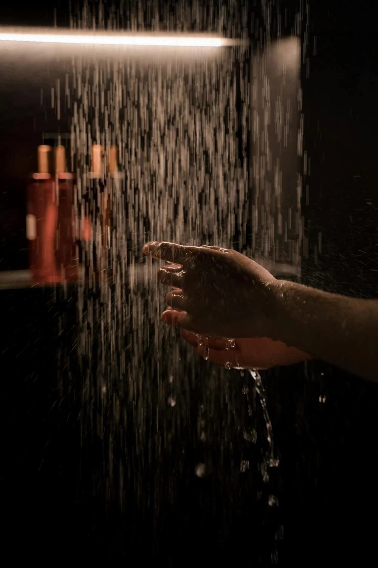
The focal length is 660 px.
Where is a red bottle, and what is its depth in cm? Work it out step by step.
Pixel: (42, 221)
Endpoints: (42, 146), (43, 282)
Span in the image = sqrt((43 - 42)^2 + (282 - 146)^2) = 136 px
Physical span: about 20.5 cm
Depth = focal length * physical span / span in the image = 660 * 20.5 / 136 = 99.5 cm
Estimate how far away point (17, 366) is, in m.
0.99
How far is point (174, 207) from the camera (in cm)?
111.1
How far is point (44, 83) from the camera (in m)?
1.05
